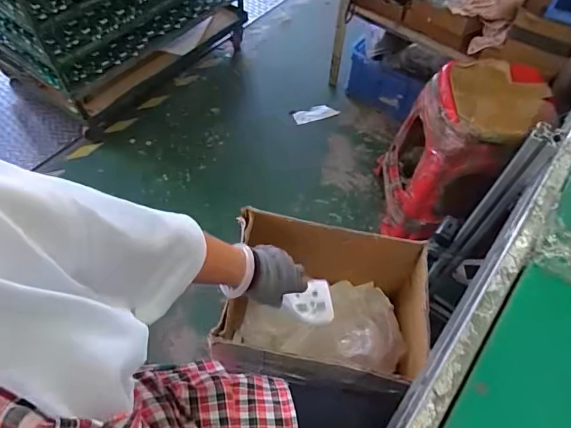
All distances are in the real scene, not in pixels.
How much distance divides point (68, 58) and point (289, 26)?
1168mm

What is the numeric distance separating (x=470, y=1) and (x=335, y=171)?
0.670 m

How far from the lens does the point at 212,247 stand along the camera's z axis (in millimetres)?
470

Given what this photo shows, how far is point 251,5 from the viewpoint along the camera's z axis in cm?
206.7

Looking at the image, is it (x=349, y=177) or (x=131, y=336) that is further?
(x=349, y=177)

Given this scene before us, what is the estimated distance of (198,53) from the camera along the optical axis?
1.751 metres

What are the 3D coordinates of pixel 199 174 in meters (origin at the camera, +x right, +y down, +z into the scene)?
(-0.314, -0.145, 1.494)

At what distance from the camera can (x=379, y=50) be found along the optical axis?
61.94 inches

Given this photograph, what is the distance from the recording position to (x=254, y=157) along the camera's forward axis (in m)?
1.532

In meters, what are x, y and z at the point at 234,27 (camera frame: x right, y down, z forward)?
(-0.229, -0.833, 1.826)

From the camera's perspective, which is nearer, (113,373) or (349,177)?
(113,373)

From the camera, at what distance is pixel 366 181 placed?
1.467m

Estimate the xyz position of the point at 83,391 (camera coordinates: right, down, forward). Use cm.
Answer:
(-11.1, 9.7, 22.5)

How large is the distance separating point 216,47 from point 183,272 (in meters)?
1.603

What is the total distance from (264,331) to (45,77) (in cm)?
117.8

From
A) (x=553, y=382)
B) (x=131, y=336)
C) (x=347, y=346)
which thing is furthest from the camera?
(x=347, y=346)

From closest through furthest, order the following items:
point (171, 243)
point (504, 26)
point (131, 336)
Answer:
point (131, 336), point (171, 243), point (504, 26)

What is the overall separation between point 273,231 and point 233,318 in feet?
0.736

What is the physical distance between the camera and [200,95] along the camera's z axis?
1.721 metres

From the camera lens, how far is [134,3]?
54.87 inches

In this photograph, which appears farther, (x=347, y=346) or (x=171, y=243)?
(x=347, y=346)

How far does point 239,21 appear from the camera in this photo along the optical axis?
1.832m

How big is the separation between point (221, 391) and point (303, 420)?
143 millimetres
